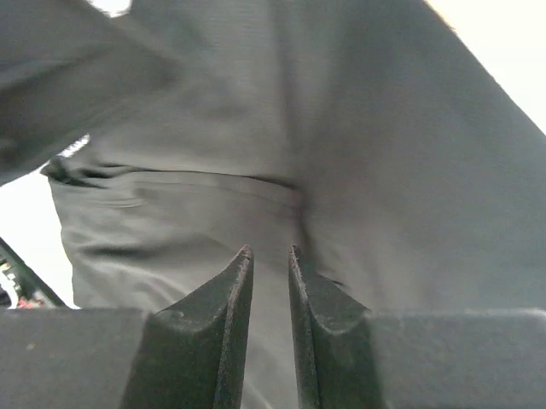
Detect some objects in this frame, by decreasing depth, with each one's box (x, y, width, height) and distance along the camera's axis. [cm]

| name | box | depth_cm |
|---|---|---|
| dark gray garment | [49, 0, 497, 409] | 15.2 |
| dark gray garment | [0, 0, 181, 186] | 9.7 |

